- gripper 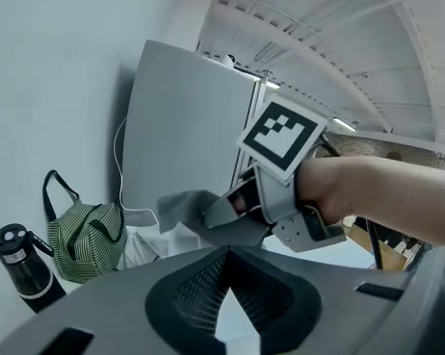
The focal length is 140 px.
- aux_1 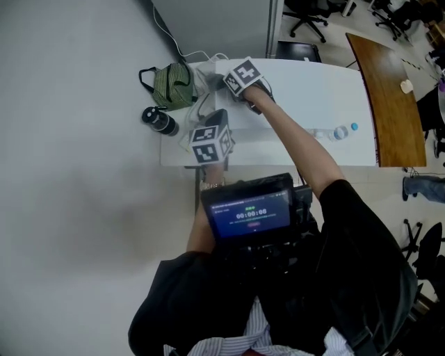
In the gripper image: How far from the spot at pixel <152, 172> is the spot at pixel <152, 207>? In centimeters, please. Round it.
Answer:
approximately 17 cm
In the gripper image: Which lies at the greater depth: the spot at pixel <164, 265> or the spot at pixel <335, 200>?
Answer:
the spot at pixel <335, 200>
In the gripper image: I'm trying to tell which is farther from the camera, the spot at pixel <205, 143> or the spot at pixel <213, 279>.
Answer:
the spot at pixel <205, 143>
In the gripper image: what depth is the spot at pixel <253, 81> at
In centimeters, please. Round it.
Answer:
approximately 61 cm
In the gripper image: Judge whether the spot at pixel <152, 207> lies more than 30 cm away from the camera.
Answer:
yes
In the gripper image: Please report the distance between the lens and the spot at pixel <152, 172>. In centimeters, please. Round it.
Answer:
approximately 62 cm
